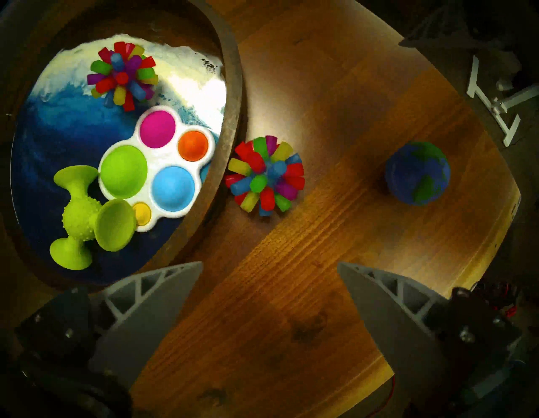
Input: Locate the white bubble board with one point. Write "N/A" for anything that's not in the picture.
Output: (156, 165)
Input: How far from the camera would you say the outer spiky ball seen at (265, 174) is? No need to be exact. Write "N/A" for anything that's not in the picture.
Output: roughly 17 cm
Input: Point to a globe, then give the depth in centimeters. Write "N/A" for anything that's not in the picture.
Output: (418, 174), 17 cm
